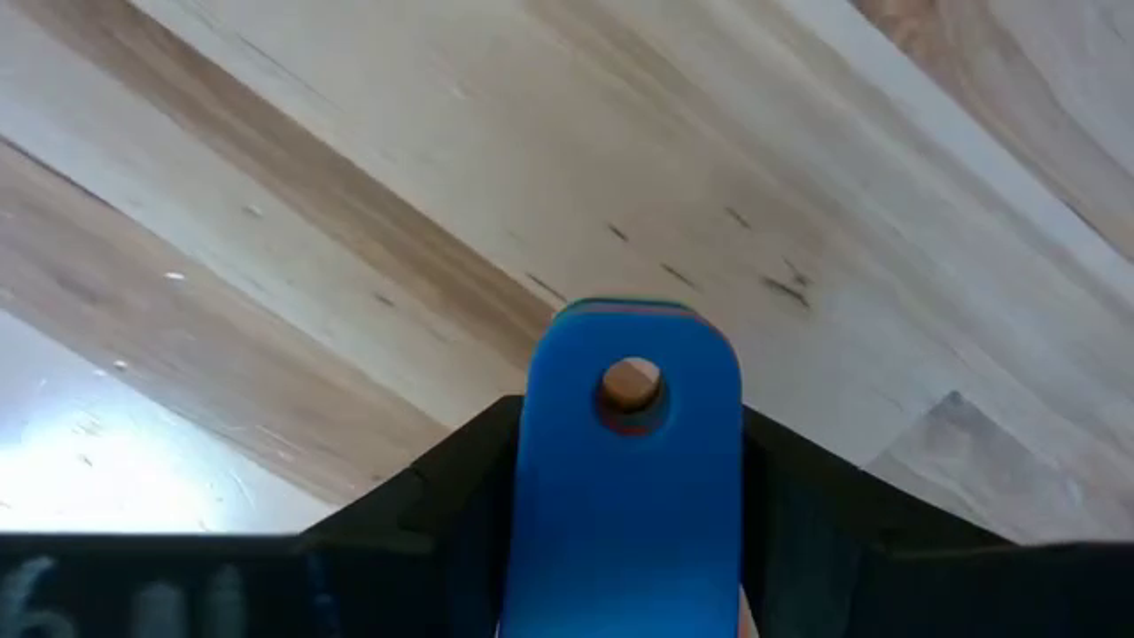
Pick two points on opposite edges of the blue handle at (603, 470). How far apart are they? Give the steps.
Physical size ≈ 3.0 cm
Edges: (518, 467), (740, 475)
Apparent size = √((740 − 518)² + (475 − 467)²) = 222 px
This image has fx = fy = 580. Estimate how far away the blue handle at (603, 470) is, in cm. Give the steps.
Distance = focal length × physical size ÷ apparent size = 580 × 3.0 ÷ 222 = 7.8 cm
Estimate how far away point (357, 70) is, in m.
0.123
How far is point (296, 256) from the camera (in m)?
0.138
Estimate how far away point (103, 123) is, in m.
0.130
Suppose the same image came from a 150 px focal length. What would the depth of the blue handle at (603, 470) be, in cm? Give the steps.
Distance = focal length × physical size ÷ apparent size = 150 × 3.0 ÷ 222 = 2.0 cm
